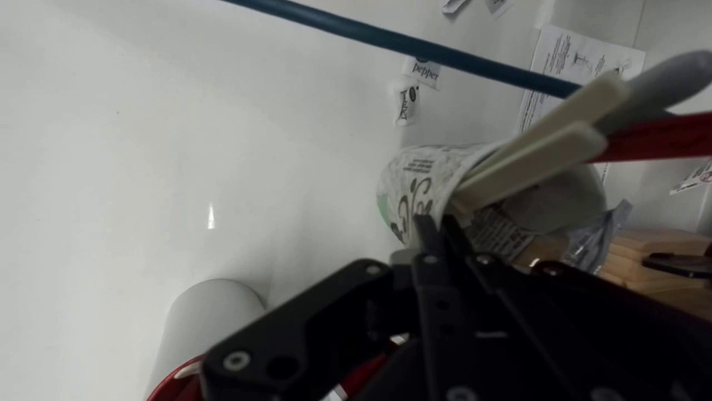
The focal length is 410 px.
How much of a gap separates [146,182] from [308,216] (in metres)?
0.120

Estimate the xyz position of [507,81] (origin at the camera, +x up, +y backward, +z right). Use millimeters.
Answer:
(58, -197, 72)

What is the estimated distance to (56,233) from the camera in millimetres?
269

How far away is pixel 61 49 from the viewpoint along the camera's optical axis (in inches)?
9.74

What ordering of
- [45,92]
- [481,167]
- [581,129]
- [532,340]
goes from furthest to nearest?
[45,92] → [481,167] → [581,129] → [532,340]

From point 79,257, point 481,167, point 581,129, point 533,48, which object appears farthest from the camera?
point 533,48

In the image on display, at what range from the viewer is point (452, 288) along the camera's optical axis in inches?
4.12

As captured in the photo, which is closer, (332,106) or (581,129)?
(581,129)

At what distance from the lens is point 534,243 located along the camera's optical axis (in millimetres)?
179

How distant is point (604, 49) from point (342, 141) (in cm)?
28.3

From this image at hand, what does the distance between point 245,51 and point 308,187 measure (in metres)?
0.110

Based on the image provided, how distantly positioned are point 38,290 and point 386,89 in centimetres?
28.6

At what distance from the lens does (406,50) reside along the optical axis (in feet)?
0.626

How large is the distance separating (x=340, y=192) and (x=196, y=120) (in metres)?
0.122

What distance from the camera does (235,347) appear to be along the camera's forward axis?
0.294ft

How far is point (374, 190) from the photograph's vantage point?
1.146 ft

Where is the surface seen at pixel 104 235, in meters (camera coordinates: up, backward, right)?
(-0.023, -0.279, -0.174)

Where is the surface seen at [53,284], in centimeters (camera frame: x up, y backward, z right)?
(-5.6, -27.5, -20.5)

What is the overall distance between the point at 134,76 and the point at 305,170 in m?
0.131

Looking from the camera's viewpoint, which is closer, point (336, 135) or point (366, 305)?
point (366, 305)

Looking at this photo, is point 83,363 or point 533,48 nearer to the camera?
point 83,363

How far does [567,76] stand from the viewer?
392mm

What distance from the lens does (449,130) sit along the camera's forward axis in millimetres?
363
